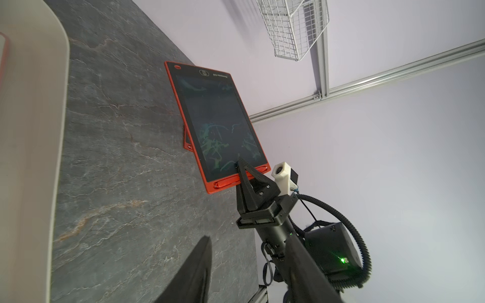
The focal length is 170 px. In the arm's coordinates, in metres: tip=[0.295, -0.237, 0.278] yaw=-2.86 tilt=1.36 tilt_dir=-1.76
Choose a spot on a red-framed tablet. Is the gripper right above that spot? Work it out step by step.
Red-framed tablet: pixel (219, 129)
Going straight down, the gripper lands at: (32, 260)
Error right in the image ≈ 0.086 m
Error up in the image ≈ 0.177 m
Image right, in the arm's axes = (cos(yaw), sin(yaw)) = (cos(-2.86), sin(-2.86)) = (-0.961, -0.278)
Image up, in the arm's axes = (-sin(yaw), cos(yaw)) = (0.278, -0.961)
Move = error right · image right + error up · image up = 0.086 · (-0.961, -0.278) + 0.177 · (0.278, -0.961) = (-0.033, -0.194) m
Goal = tip + move = (0.295, -0.237) + (-0.033, -0.194) = (0.262, -0.431) m
Distance to move = √((-0.033)² + (-0.194)²) = 0.197 m
Lined up (within 0.02 m)? 0.197 ≥ 0.02, so no
